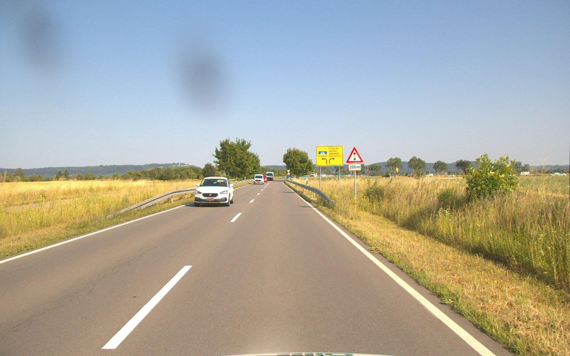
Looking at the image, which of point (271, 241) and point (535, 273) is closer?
point (535, 273)

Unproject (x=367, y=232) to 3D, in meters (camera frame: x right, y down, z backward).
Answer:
(2.07, 1.44, -12.66)

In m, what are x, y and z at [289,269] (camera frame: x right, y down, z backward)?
(0.00, 1.50, -8.01)

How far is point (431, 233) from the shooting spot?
1337 cm

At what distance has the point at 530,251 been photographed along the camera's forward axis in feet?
27.8

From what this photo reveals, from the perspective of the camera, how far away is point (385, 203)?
72.5 feet

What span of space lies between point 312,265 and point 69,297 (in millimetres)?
3958

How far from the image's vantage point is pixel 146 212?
1919cm

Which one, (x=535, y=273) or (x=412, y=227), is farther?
(x=412, y=227)

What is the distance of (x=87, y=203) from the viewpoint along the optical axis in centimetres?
2045

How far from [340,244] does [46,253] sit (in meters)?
6.18

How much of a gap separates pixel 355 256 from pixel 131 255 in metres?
4.38

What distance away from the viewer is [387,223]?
1627 cm

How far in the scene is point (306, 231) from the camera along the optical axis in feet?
45.0

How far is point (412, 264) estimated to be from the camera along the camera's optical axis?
820 centimetres

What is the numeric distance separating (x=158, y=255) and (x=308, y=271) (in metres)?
3.22

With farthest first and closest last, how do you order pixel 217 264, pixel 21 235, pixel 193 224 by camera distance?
pixel 193 224
pixel 21 235
pixel 217 264

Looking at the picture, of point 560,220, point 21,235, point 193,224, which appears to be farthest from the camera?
point 193,224

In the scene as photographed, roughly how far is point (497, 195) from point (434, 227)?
6.79 feet

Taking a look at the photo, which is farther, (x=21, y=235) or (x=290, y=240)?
(x=21, y=235)

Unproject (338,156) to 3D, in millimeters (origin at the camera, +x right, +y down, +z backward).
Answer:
(4454, -1659, -43788)

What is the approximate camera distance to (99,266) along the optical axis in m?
8.18

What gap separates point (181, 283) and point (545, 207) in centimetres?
776
